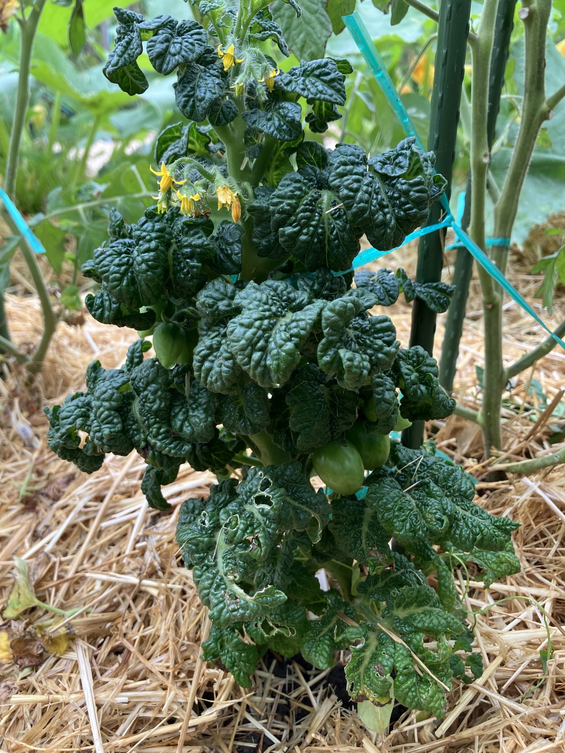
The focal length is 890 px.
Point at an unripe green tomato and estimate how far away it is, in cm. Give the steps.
Position in the image: (339, 467)
Edges: (320, 447), (358, 489)
Size in pixels = √((358 − 320)² + (489 − 447)²) = 57 px
True size ≈ 4.8 cm
Distance from the camera = focal length × true size ÷ size in pixels = 890 × 4.8 ÷ 57 = 74.9 cm
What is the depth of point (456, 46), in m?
0.794
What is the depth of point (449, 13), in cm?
78.3
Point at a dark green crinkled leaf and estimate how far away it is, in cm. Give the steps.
Position in the image: (230, 549)
Edges: (227, 481), (232, 622)
Size in pixels = √((232 − 227)² + (622 − 481)²) = 141 px
True size ≈ 11.7 cm
Distance from the camera = focal length × true size ÷ size in pixels = 890 × 11.7 ÷ 141 = 73.9 cm
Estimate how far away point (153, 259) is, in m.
0.714
